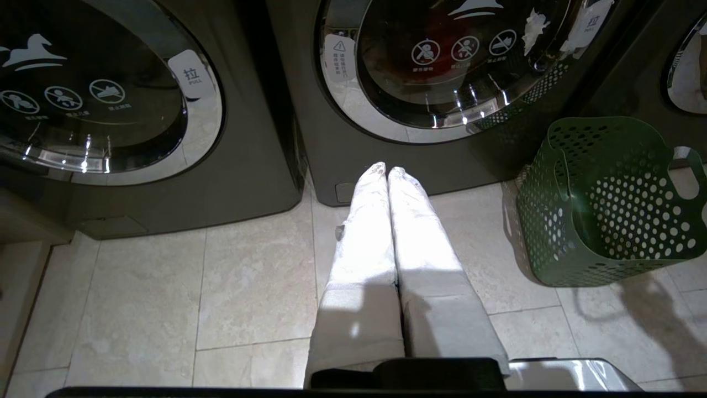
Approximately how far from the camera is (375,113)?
0.777 metres

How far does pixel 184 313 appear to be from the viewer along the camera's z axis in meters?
1.019

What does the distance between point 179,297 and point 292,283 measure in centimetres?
32.6

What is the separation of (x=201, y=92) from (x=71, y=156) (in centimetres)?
34.0

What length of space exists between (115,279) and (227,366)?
0.445 metres

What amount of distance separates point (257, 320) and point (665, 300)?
1.097 meters

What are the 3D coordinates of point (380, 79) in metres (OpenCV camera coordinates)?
(0.065, -0.236, 0.723)

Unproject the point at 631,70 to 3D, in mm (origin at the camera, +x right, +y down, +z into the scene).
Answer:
(612, -275, 775)

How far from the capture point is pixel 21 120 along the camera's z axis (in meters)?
0.688

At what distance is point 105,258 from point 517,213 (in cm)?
126.5

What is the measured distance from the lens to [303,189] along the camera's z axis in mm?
1184

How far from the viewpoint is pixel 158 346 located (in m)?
0.979

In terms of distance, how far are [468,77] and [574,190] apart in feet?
2.027

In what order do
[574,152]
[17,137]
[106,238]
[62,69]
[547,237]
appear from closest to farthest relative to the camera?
1. [62,69]
2. [17,137]
3. [547,237]
4. [574,152]
5. [106,238]

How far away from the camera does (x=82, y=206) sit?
94.9cm

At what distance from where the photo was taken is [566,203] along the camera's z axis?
77.7 centimetres

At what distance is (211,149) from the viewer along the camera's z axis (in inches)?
32.56

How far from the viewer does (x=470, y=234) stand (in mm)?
1081

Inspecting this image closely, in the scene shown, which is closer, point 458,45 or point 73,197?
point 458,45

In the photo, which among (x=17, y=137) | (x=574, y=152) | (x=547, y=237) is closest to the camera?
(x=17, y=137)

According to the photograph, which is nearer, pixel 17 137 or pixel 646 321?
pixel 17 137

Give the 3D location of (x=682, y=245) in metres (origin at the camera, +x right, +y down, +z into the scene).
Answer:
(0.715, 0.102, 0.762)

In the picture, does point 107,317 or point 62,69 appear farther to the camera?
point 107,317
